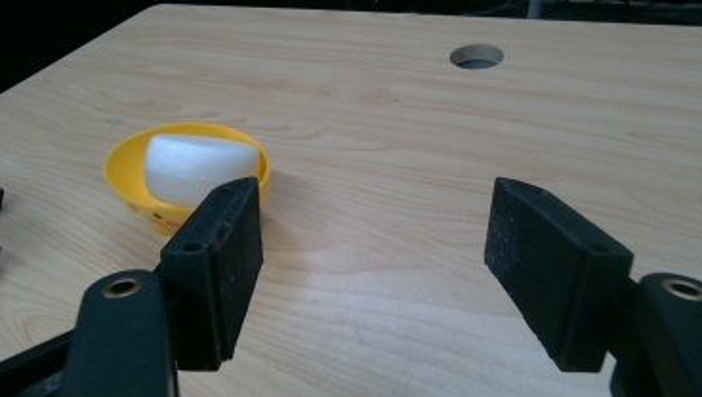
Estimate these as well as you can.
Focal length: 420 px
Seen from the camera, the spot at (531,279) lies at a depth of 0.087 m.
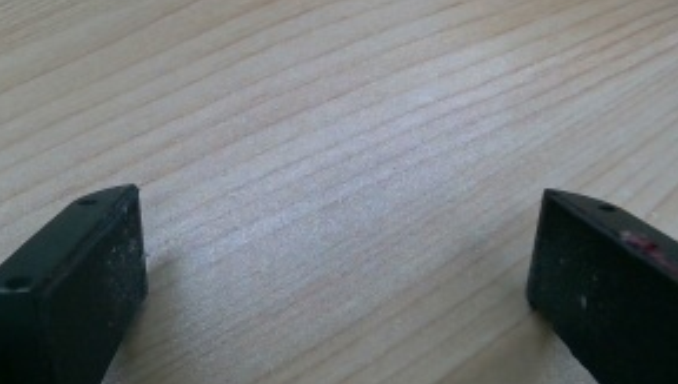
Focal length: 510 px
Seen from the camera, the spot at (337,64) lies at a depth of 0.132 m.
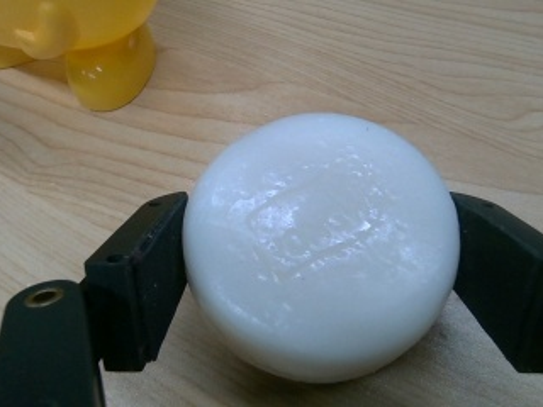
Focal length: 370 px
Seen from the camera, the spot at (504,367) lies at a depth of 0.097 m.
